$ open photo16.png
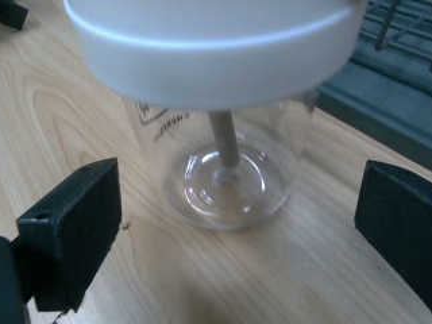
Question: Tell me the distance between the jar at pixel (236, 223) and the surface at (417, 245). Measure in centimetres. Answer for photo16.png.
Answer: 8.0

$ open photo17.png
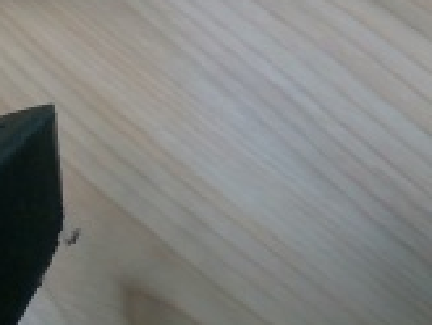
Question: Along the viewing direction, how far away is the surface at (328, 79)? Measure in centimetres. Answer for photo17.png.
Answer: 13.9

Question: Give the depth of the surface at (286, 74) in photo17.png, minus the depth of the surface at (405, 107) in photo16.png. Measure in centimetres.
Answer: -2.3

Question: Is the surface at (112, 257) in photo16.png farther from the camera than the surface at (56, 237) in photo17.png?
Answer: Yes

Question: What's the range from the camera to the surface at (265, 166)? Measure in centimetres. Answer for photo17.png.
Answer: 13.0

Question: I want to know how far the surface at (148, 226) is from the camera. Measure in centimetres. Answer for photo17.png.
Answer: 12.6

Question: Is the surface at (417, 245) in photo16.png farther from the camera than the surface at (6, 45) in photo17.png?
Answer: No

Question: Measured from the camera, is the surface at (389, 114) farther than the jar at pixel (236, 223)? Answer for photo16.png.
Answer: Yes

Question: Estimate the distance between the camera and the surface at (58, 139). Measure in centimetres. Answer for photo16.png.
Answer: 19.0

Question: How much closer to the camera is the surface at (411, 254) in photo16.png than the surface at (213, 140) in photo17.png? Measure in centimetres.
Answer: 6.0

